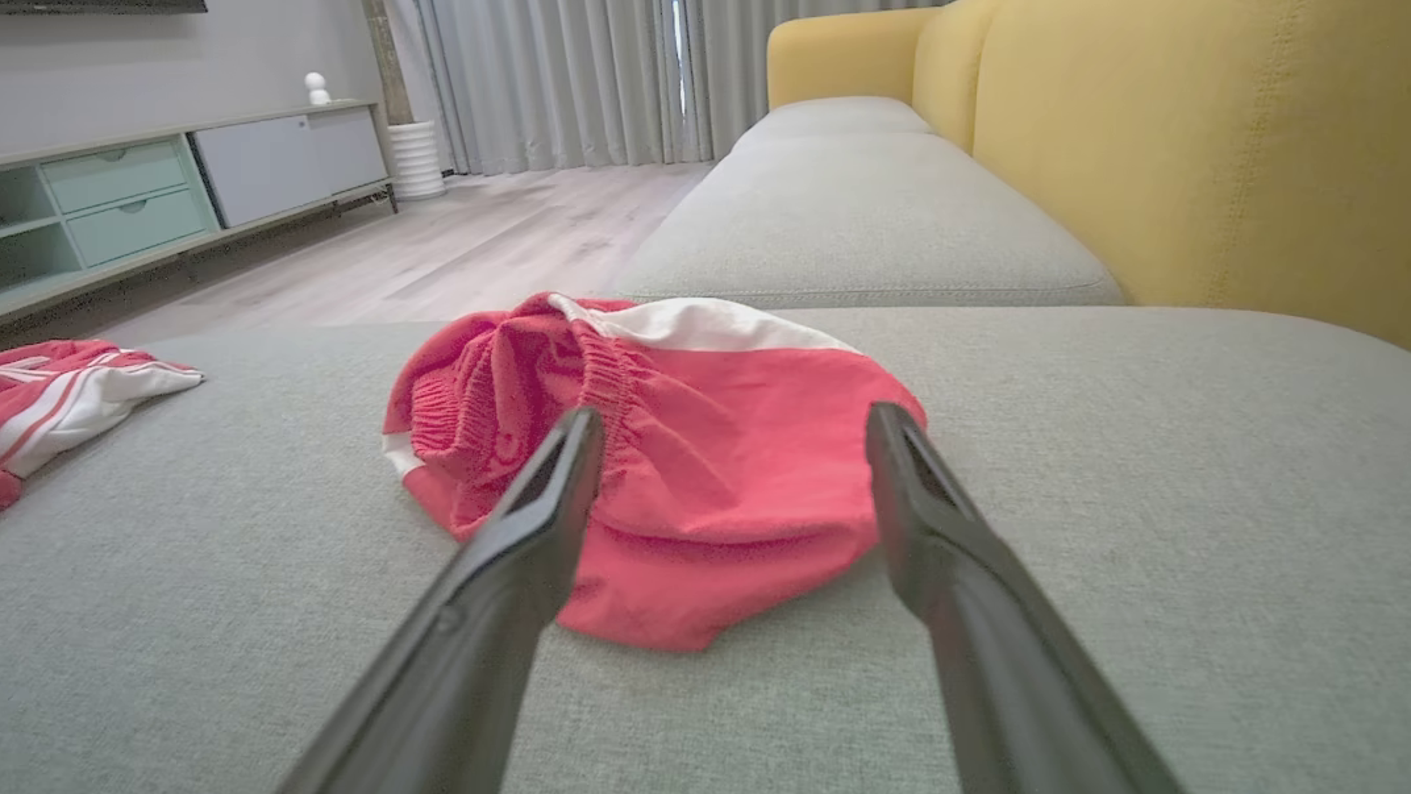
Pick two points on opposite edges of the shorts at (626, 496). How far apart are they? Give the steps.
Real span: about 13.4 cm
Endpoints: (577, 630), (699, 299)
Span in the image = sqrt((699 - 577)^2 + (630 - 299)^2) = 353 px
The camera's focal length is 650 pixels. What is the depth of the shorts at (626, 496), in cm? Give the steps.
Distance = focal length * real span / span in the image = 650 * 13.4 / 353 = 24.7 cm
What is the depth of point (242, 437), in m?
0.363
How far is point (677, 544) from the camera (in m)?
0.219
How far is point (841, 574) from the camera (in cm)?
23.8
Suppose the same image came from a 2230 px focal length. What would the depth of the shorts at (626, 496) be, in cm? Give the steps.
Distance = focal length * real span / span in the image = 2230 * 13.4 / 353 = 84.7 cm
